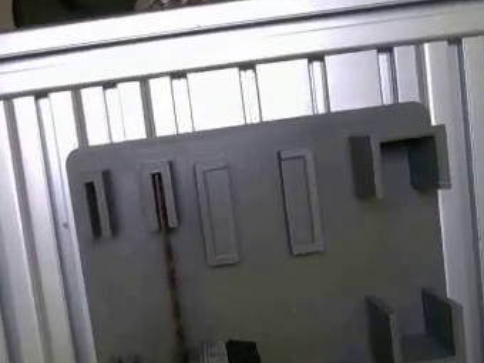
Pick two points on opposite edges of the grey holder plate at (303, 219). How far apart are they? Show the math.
True size ≈ 20.5 cm
Edge pixels: (89, 300), (441, 260)
Size in the image = √((441 − 89)² + (300 − 260)²) = 354 px
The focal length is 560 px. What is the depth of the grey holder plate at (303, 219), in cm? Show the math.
Distance = focal length × true size / size in the image = 560 × 20.5 / 354 = 32.4 cm
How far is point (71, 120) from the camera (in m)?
0.324
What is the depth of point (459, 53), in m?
0.320
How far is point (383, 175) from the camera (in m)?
0.317
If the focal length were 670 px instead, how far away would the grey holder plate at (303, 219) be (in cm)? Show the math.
Distance = focal length × true size / size in the image = 670 × 20.5 / 354 = 38.8 cm
